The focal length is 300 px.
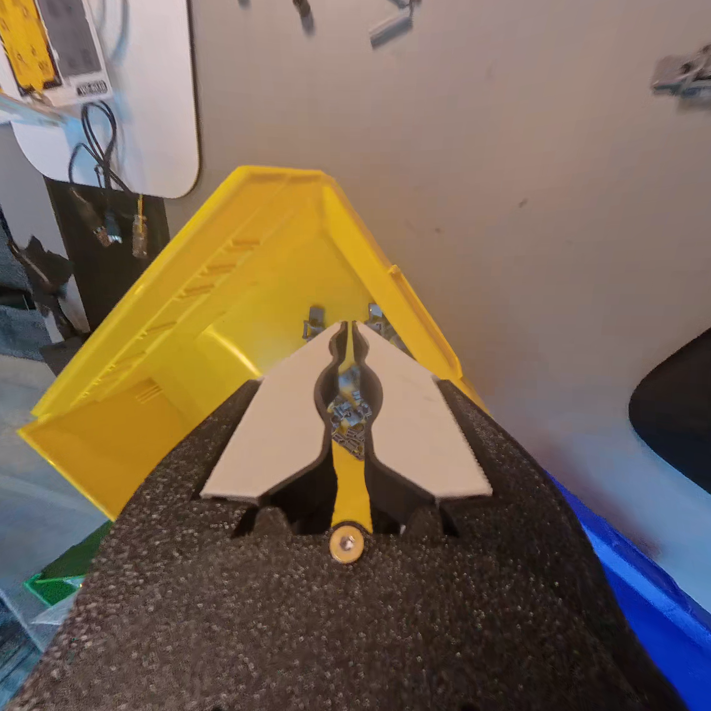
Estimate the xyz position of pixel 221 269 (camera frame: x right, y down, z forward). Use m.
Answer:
(-0.081, -0.052, 0.180)

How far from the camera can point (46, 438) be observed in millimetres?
235

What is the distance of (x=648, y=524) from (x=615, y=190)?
10.30 inches

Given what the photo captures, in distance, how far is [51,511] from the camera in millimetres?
2055

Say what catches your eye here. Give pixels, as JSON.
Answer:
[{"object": "smooth yellow bin", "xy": [215, 307]}]

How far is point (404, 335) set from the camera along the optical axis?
0.588 ft

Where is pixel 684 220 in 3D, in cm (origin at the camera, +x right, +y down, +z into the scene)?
(18.4, -7.5, 16.7)

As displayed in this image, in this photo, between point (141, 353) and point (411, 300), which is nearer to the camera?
point (411, 300)

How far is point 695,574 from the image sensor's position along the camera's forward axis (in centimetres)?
25.2

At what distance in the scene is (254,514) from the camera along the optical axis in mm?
61

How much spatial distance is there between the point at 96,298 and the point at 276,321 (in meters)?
0.193

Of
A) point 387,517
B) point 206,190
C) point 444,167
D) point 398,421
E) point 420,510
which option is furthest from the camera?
point 206,190

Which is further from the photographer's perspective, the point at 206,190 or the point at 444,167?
the point at 206,190

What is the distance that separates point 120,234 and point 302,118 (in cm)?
18.3

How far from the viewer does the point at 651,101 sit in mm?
152

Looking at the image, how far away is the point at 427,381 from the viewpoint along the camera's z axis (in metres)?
0.097

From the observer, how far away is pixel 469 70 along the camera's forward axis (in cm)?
16.5

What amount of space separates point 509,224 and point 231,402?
19.2cm
